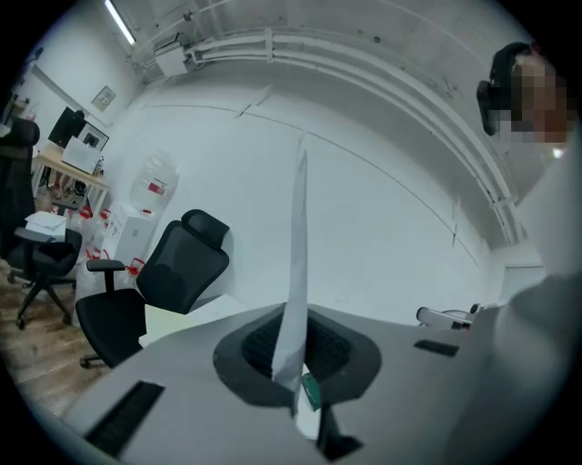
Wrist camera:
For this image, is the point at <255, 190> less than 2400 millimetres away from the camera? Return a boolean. True
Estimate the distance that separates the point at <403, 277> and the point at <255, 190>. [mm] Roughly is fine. The estimated distance from the point at <255, 190> to the point at <403, 277> is 1307 millimetres.
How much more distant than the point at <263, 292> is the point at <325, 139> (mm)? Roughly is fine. Relative to the point at <263, 292>, the point at <325, 139> is further back by 172 millimetres.
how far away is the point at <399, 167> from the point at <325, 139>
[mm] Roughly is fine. From the point at <325, 139> to the point at <399, 167> it is 731 millimetres.
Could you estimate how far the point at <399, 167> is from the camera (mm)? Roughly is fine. The point at <399, 167> sits 995 millimetres from the camera.
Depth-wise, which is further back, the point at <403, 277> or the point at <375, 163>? Ranking the point at <403, 277> and the point at <375, 163> by depth, the farther comes out as the point at <375, 163>.
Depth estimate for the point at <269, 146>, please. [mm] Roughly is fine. As far as I can tell, the point at <269, 146> is 1023 millimetres from the camera.
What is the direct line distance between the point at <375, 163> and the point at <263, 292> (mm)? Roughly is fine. Measured point to point, the point at <375, 163> and the point at <263, 292> are 1354 millimetres apart.
